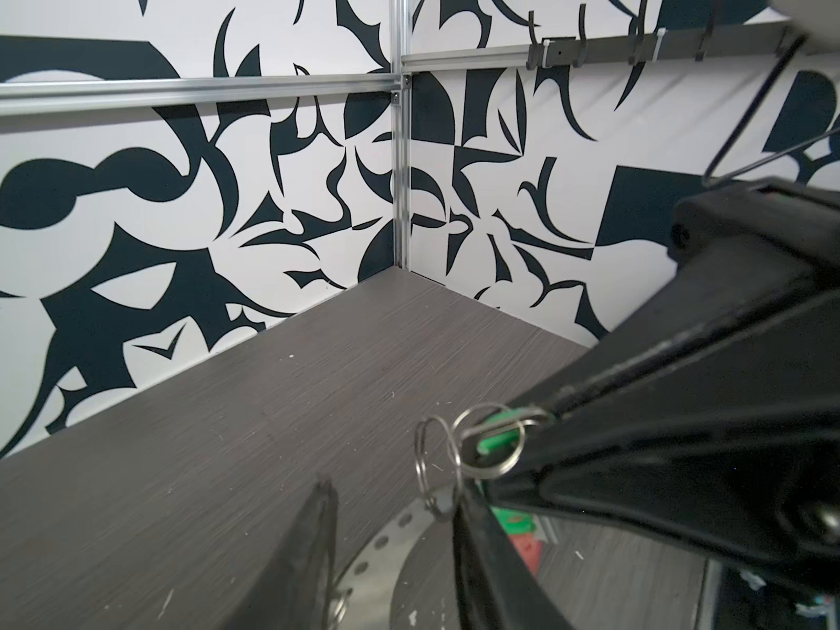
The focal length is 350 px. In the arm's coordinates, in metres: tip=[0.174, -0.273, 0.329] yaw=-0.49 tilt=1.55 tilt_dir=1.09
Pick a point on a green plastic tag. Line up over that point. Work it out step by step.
Green plastic tag: at (494, 444)
Going straight down, the gripper lands: below the picture
Offset right in the picture ~ 0.025 m
Offset up in the picture ~ 0.000 m
Picture right, in the arm's axes = (cos(yaw), sin(yaw)) = (cos(-0.49), sin(-0.49)) = (0.882, -0.471)
Picture up, in the arm's axes = (-sin(yaw), cos(yaw)) = (0.471, 0.882)
Move = offset right * picture right + offset up * picture up = 0.025 * (0.882, -0.471) + 0.000 * (0.471, 0.882) = (0.022, -0.012) m
Target = tip + move = (0.174, -0.273) + (0.022, -0.012) = (0.196, -0.285) m
Length of the move = sqrt(0.022**2 + (-0.012)**2) = 0.025 m
Lined up already (within 0.02 m)? 0.025 >= 0.02, so no
